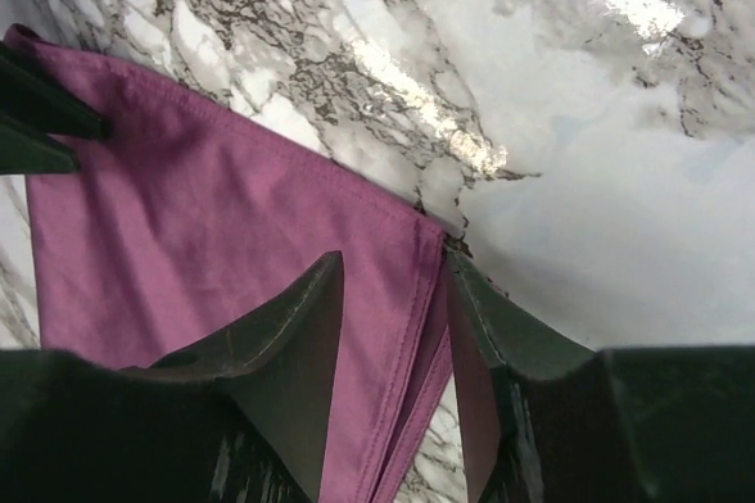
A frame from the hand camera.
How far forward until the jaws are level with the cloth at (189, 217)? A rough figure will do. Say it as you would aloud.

six centimetres

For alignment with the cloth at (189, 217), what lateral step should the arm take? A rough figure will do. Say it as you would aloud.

left nine centimetres

